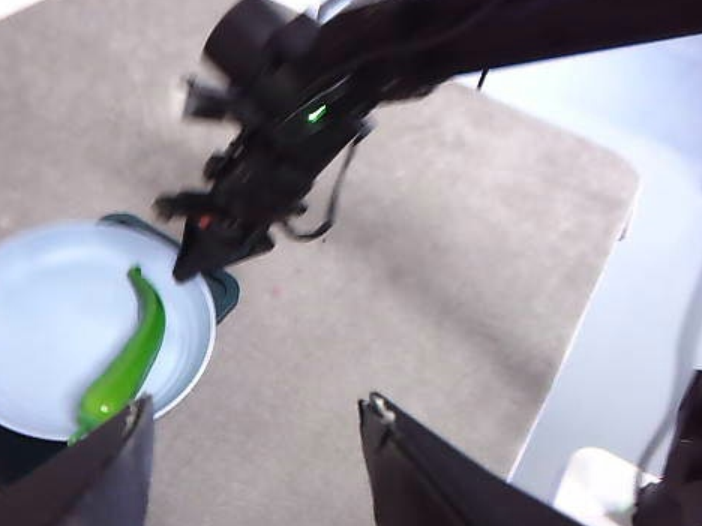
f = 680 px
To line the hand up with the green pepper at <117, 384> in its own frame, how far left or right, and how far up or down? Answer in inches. Left: 4.3 in, down: 7.4 in.
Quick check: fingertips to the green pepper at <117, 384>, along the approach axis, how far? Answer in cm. About 34.8 cm.
